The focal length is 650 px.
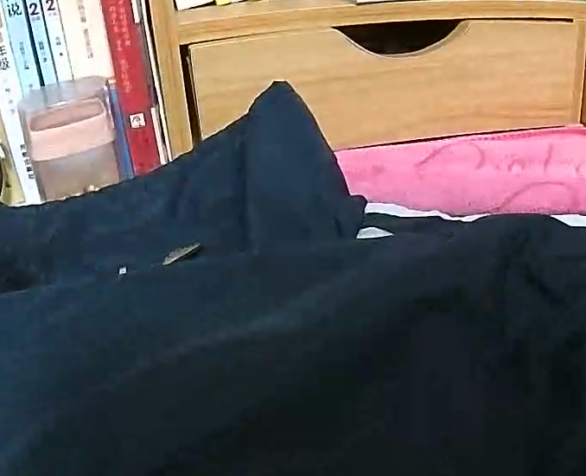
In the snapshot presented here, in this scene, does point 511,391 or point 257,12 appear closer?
point 511,391

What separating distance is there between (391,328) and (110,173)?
0.636ft

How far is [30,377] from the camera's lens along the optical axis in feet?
0.530

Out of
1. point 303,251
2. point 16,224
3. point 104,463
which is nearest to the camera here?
point 104,463

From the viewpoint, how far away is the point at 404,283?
17.1 centimetres

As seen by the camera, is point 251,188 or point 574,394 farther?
point 251,188

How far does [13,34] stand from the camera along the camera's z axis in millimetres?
304

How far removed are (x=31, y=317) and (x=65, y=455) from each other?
57 mm

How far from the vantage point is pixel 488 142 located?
329 millimetres

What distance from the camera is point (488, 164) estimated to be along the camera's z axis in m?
0.308

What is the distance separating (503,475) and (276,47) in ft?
0.765

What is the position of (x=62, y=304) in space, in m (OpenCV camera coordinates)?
(-0.069, 0.018, 0.186)

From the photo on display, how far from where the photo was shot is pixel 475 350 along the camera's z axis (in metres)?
0.156

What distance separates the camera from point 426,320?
16.2 centimetres

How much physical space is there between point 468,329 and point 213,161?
5.73 inches

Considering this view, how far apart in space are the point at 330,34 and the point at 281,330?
193mm

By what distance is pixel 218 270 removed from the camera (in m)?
0.197

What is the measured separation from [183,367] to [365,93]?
0.208 metres

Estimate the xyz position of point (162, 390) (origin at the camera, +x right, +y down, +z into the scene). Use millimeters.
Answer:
(-32, 36, 151)

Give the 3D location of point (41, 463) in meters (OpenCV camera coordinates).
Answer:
(-0.060, 0.051, 0.138)

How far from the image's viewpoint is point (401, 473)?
0.135m

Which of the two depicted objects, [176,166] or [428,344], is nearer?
[428,344]

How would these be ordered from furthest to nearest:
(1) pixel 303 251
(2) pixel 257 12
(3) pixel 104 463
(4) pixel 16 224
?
(2) pixel 257 12, (4) pixel 16 224, (1) pixel 303 251, (3) pixel 104 463
